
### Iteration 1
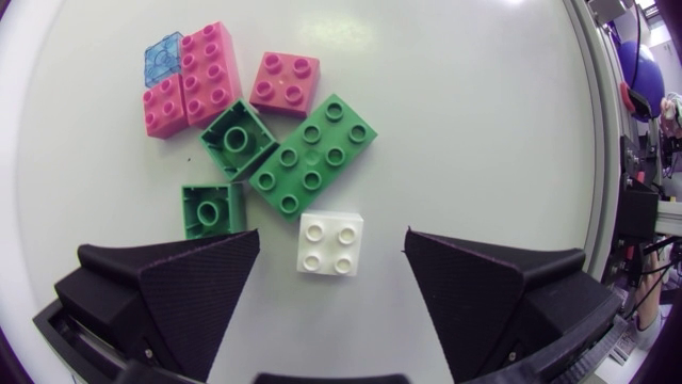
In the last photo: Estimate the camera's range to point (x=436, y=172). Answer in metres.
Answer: 0.137 m

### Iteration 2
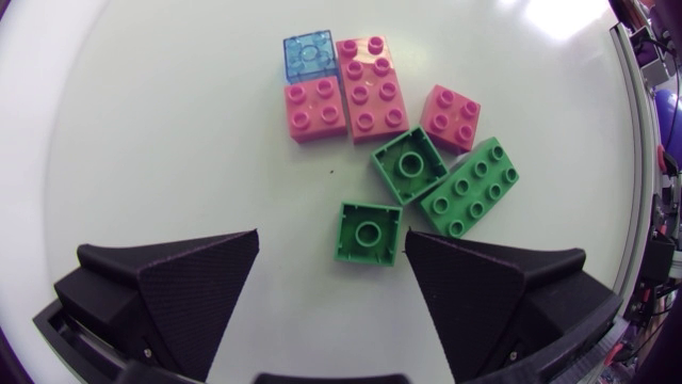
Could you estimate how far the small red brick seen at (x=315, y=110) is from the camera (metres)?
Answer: 0.129 m
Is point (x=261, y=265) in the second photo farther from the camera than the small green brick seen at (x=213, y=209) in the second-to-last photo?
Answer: yes
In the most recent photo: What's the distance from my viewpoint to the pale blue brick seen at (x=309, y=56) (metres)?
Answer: 0.133 m

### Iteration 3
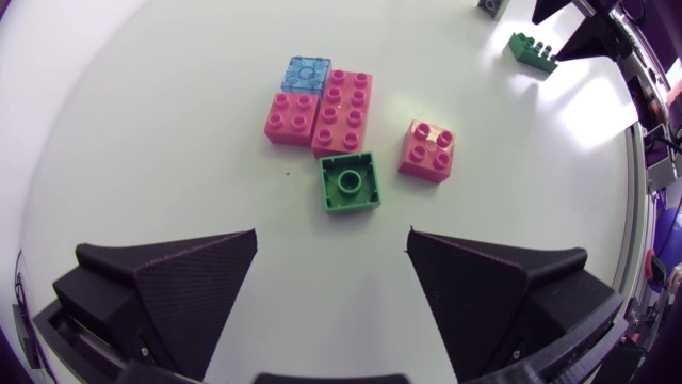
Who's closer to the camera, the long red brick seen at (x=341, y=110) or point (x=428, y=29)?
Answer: the long red brick seen at (x=341, y=110)
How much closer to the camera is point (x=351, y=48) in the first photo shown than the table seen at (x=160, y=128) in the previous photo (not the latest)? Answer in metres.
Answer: 0.025 m
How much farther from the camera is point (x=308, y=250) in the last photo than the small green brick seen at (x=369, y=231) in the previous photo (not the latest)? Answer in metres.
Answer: 0.025 m

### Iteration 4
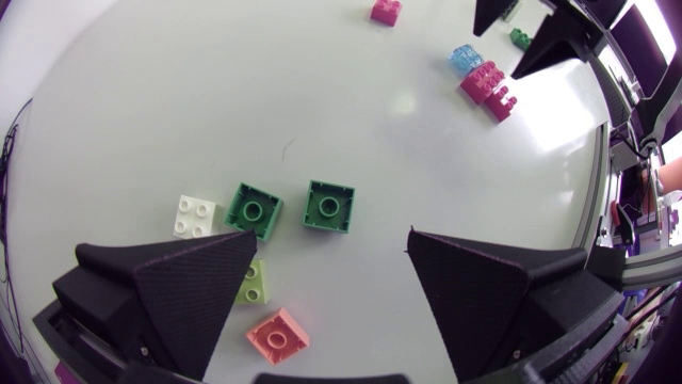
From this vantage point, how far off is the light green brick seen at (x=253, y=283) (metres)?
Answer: 0.145 m
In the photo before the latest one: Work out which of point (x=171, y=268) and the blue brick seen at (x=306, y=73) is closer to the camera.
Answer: point (x=171, y=268)
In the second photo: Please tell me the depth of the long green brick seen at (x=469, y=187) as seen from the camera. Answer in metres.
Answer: 0.114 m
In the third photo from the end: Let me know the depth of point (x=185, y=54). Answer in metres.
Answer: 0.166 m
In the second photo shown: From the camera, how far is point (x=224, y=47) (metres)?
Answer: 0.161 m
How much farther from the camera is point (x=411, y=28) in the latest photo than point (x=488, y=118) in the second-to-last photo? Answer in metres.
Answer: 0.086 m
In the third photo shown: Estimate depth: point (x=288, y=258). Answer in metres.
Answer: 0.147 m
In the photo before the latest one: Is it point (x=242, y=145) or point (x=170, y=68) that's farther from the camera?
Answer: point (x=170, y=68)
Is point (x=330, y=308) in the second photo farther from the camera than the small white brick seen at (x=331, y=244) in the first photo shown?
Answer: yes
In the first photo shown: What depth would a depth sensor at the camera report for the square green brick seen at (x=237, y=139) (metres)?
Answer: 0.121 m
